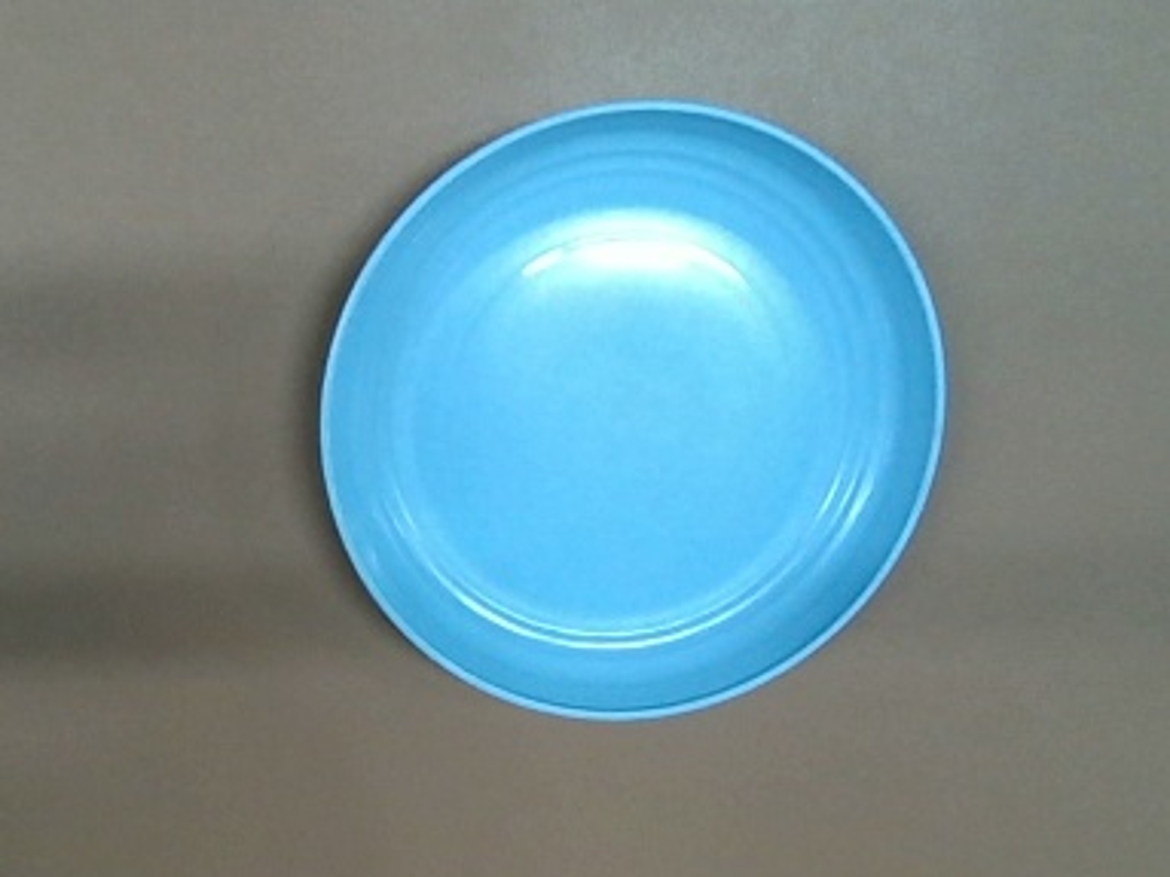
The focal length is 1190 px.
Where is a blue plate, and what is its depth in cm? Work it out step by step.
Position in the image: (636, 392)
Edges: (322, 410), (942, 410)
Size in the image = 942 - 322 = 620 px
Real size: about 19.6 cm
Depth = focal length * real size / size in the image = 1190 * 19.6 / 620 = 37.6 cm
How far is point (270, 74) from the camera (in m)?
0.361
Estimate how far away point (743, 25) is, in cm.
35.9
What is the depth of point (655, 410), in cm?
38.9
